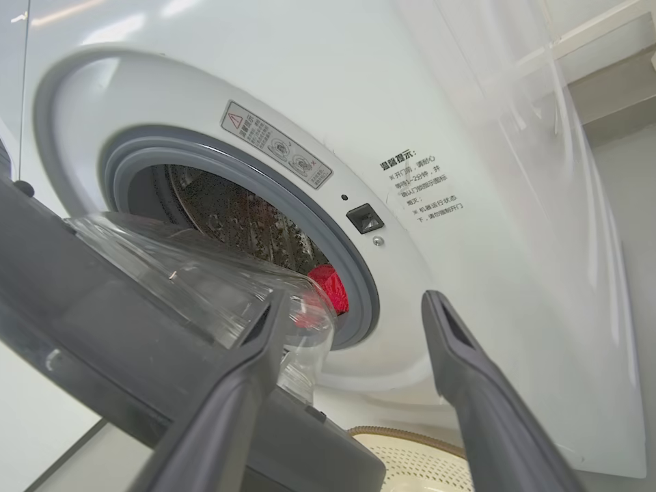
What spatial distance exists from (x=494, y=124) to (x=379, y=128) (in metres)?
0.070

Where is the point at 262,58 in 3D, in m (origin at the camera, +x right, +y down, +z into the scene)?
(-0.033, -0.094, 0.167)

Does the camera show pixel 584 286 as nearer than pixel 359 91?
No

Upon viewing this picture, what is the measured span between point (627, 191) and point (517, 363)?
1.939 feet

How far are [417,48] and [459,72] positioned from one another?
0.035 metres

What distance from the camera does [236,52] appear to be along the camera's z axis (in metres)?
0.170

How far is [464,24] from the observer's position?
17.8 cm

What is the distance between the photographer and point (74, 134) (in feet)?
1.015

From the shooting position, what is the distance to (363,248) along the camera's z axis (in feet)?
0.909

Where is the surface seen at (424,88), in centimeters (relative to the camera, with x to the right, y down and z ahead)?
(4.3, -7.0, 14.6)

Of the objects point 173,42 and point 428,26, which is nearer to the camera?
point 428,26

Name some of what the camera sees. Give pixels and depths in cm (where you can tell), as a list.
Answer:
- clothes (328, 286)
- washing machine (455, 102): 15.3 cm

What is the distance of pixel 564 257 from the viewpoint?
9.29 inches

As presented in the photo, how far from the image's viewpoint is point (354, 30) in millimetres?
139

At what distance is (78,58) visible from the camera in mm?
221

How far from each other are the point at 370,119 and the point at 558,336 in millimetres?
202

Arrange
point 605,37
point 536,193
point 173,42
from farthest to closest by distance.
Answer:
point 605,37 > point 536,193 > point 173,42

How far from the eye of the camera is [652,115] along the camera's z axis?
664mm
